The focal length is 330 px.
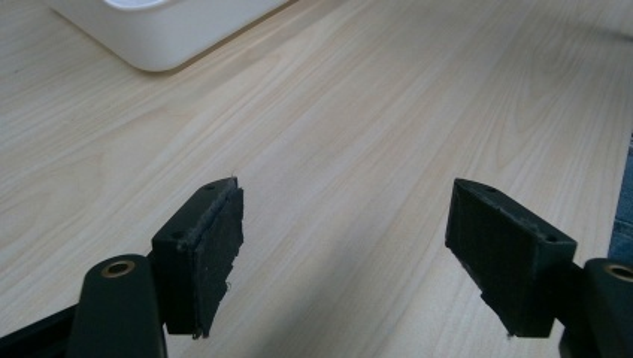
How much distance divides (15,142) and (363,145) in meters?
0.195

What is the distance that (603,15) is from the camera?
1.032 feet

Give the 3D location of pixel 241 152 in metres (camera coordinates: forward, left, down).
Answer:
(0.188, 0.044, -0.015)

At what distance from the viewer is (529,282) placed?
70 millimetres

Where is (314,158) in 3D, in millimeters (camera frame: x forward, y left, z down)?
(191, 1, -12)

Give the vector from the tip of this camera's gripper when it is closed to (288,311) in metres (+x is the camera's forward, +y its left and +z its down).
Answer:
(0.032, 0.022, 0.052)

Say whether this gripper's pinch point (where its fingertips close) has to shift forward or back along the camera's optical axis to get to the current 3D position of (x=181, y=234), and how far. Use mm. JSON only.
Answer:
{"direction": "back", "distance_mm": 46}

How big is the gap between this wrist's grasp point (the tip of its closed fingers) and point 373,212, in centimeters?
6.7

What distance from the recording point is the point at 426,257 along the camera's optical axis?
0.166m

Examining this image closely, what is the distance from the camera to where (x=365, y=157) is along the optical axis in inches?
7.69

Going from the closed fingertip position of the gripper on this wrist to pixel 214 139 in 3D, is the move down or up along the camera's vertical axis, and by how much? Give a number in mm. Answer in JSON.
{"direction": "up", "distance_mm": 31}

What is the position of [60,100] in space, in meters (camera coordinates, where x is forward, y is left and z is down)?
(0.194, 0.155, -0.047)

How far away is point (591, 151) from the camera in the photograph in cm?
21.8

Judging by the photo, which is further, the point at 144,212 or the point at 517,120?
the point at 517,120

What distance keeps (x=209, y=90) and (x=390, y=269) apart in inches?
6.14

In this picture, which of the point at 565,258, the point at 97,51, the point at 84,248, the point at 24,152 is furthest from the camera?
the point at 97,51

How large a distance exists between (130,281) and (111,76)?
0.644 feet

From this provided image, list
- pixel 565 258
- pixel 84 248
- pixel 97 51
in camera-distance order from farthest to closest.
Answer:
pixel 97 51
pixel 84 248
pixel 565 258

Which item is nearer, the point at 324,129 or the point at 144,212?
the point at 144,212

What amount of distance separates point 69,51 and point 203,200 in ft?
0.697

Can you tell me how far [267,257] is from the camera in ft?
0.517

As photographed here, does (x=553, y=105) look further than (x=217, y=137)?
Yes

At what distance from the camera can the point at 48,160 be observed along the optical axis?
17.2 centimetres

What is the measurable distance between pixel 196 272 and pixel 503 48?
0.993ft

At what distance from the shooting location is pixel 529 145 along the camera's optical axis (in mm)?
215

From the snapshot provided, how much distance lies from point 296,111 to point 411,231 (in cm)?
10.3

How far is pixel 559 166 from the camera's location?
0.208 meters
